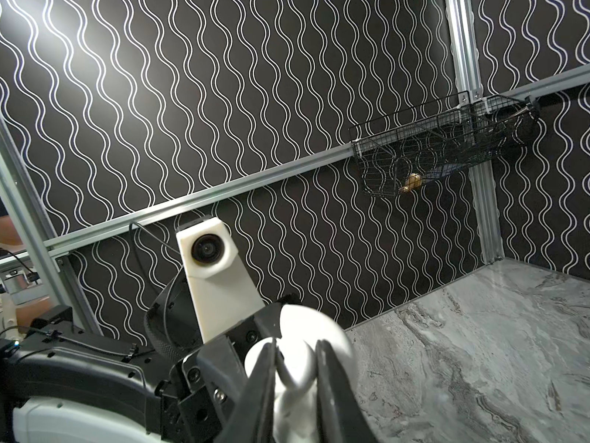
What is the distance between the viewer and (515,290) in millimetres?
555

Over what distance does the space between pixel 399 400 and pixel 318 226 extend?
351 mm

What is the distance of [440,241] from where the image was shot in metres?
0.709

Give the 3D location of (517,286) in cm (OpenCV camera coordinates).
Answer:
(50.7, 13.8, 56.5)

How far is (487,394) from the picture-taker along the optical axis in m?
0.379

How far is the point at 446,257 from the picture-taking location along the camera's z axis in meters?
0.722

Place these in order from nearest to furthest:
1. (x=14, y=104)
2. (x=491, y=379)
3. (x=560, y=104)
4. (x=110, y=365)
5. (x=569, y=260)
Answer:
(x=110, y=365) < (x=491, y=379) < (x=14, y=104) < (x=560, y=104) < (x=569, y=260)

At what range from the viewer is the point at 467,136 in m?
0.652

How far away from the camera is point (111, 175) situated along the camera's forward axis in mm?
497

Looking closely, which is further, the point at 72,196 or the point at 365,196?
the point at 365,196

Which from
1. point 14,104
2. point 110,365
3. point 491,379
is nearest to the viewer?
point 110,365

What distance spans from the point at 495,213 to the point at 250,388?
2.832ft

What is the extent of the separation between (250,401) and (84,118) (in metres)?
0.607

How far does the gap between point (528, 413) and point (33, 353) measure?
1.894 feet

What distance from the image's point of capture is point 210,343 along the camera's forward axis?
0.520 ft

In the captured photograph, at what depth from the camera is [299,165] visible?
0.558 meters

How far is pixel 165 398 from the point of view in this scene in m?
0.233

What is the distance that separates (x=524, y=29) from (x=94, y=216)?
96.8cm

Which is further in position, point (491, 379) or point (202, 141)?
point (202, 141)

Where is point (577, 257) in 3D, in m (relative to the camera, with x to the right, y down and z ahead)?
(0.634, 0.075, 0.552)

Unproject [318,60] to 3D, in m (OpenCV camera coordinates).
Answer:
(0.053, -0.342, 0.551)

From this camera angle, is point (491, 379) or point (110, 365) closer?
point (110, 365)

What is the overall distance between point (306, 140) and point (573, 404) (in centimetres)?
58.5
